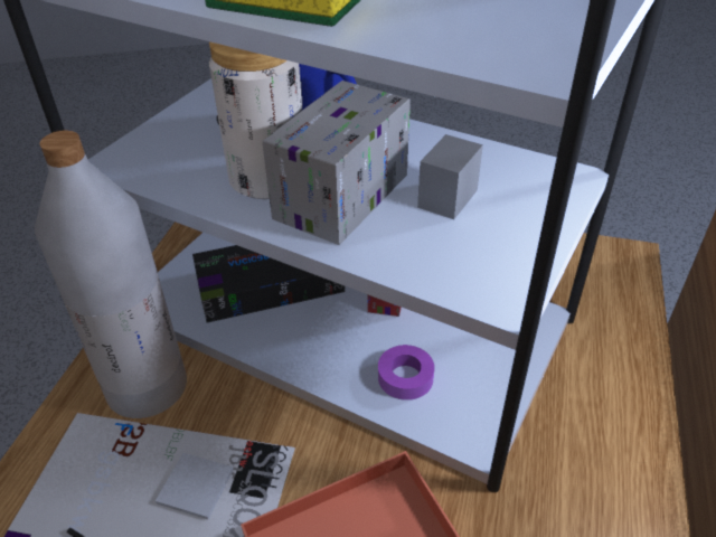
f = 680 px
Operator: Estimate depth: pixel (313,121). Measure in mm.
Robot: About 587 mm.
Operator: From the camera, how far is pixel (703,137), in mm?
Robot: About 2250 mm.
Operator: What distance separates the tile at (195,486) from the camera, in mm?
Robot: About 650 mm.
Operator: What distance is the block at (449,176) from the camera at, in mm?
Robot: About 591 mm.
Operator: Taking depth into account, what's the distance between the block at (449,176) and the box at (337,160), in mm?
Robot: About 108 mm.
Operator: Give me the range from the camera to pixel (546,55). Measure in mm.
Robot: About 425 mm.
